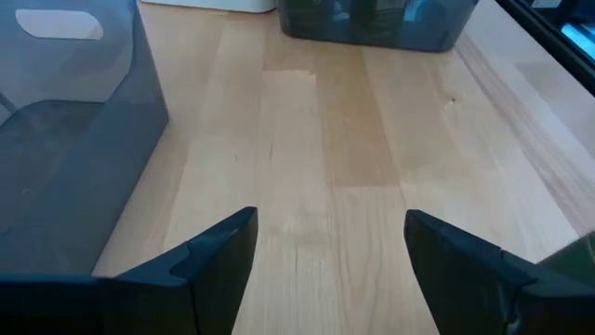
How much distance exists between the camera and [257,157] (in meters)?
0.21

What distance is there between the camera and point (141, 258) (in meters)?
0.16

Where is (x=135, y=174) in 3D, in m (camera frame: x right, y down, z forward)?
(-0.103, 0.002, 0.187)

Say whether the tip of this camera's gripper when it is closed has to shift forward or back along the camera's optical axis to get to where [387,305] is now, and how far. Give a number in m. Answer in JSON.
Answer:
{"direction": "forward", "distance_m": 0.036}

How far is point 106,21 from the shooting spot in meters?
0.19

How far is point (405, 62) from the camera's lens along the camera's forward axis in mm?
281

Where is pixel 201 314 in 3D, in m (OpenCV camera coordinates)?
(-0.022, 0.032, 0.066)

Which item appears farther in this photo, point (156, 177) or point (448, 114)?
point (448, 114)

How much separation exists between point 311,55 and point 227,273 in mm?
252

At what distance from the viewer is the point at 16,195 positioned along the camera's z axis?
0.18m

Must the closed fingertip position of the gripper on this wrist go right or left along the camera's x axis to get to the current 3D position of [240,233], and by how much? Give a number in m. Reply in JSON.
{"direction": "left", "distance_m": 0.027}

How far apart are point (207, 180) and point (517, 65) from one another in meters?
0.30

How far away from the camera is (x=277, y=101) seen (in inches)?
9.59

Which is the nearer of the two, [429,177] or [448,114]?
[429,177]

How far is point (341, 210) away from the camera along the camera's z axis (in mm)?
180

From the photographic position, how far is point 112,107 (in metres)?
0.16

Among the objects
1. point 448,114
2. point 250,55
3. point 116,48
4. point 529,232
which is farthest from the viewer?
point 250,55

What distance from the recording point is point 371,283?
15.3 cm

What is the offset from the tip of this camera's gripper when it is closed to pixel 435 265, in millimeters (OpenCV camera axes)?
(29, 8, -24)

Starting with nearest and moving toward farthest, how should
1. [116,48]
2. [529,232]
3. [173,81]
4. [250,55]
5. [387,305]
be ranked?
1. [387,305]
2. [529,232]
3. [116,48]
4. [173,81]
5. [250,55]

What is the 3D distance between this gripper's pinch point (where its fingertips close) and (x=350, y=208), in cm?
7.4

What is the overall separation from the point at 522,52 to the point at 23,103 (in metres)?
0.45

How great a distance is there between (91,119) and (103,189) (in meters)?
0.10

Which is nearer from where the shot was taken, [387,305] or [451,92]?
[387,305]

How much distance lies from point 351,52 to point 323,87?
63mm

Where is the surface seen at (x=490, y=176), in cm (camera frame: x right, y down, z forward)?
(12.5, 0.4, 19.7)

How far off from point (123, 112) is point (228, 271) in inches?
5.16
